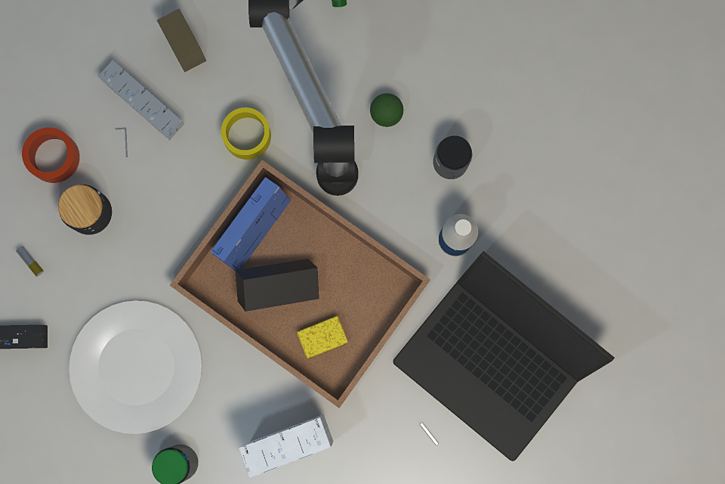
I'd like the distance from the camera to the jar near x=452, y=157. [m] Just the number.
2.30
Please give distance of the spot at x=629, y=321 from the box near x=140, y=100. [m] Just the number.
1.06
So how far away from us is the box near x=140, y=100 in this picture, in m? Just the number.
2.38
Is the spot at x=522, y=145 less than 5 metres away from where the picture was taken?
Yes
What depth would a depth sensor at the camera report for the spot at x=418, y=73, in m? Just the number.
2.43
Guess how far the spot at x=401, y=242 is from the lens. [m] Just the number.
2.39
